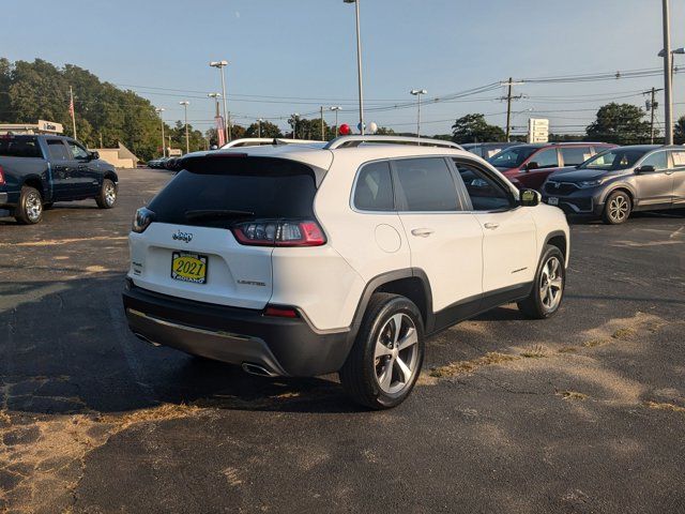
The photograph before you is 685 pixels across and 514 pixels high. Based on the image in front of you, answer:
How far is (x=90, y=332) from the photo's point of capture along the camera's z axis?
17.5 feet

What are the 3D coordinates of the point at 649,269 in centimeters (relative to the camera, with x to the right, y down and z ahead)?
(425, 17, 831)

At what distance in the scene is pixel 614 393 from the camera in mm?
4078

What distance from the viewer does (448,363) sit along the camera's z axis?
464cm

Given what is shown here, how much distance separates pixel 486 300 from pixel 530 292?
3.07 ft

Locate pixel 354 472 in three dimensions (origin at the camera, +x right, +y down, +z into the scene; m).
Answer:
(0.06, 1.10, 3.06)

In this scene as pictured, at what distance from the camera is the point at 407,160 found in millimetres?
4188

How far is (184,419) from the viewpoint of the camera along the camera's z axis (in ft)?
12.0

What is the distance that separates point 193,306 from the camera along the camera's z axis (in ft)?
11.5

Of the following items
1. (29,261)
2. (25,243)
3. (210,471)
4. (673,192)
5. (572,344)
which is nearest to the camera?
(210,471)

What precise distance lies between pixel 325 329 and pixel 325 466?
723mm

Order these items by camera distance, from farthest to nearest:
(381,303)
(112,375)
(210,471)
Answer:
(112,375) → (381,303) → (210,471)

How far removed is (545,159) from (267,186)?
13577 millimetres

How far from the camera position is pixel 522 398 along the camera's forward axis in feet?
13.1

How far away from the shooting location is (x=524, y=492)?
289 centimetres

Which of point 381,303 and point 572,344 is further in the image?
point 572,344

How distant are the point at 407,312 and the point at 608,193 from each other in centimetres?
1058

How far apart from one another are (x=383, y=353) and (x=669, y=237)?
31.5 ft

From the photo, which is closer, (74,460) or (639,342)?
(74,460)

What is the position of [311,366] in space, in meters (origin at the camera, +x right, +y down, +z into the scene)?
(-0.17, 0.62, 3.38)

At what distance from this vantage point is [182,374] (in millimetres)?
4410

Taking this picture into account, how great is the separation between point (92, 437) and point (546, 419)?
2689 millimetres

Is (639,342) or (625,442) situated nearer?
(625,442)
